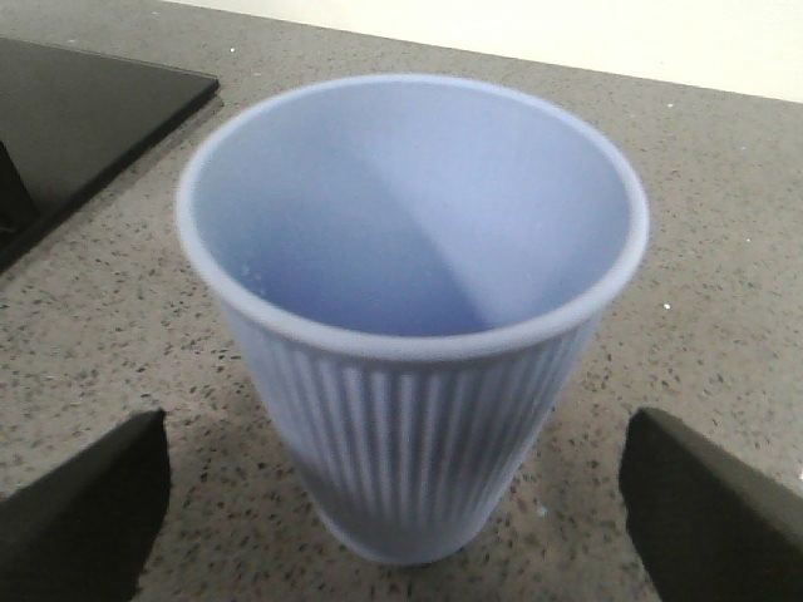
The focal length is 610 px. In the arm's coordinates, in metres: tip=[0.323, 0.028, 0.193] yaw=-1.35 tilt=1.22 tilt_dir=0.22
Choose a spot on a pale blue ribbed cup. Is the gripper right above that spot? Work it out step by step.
Pale blue ribbed cup: at (414, 245)
Going straight down, the gripper lands at: (410, 474)
Gap right in the image ~ 0.003 m
Gap up in the image ~ 0.064 m
Image right, in the arm's axes = (cos(yaw), sin(yaw)) = (cos(-1.35), sin(-1.35)) = (0.219, -0.976)
Image up, in the arm's axes = (-sin(yaw), cos(yaw)) = (0.976, 0.219)
Move = gap right * image right + gap up * image up = 0.003 * (0.219, -0.976) + 0.064 * (0.976, 0.219) = (0.063, 0.011) m
New position = tip + move = (0.323, 0.028) + (0.063, 0.011) = (0.386, 0.039) m
Distance to move = sqrt(0.063**2 + 0.011**2) = 0.064 m
Lined up (within 0.02 m)? 0.064 >= 0.02, so no
